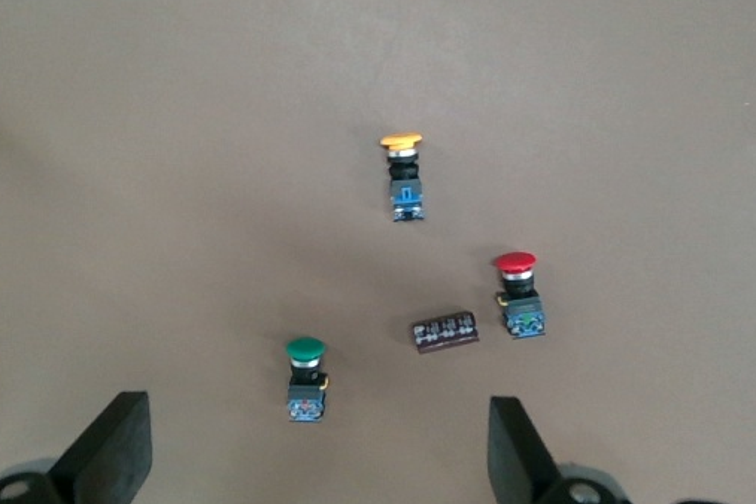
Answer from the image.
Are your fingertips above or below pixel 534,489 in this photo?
Above.

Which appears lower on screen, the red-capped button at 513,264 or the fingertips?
The fingertips.

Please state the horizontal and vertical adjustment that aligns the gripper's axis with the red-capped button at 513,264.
0.159 metres to the right, 0.047 metres down.

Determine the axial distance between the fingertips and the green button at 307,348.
~0.396 metres.

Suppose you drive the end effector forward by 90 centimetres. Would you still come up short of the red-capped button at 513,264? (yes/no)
No.

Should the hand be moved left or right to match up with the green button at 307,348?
Left.

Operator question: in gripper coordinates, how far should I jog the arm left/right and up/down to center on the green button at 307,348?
0.040 metres to the left, 0.133 metres down.

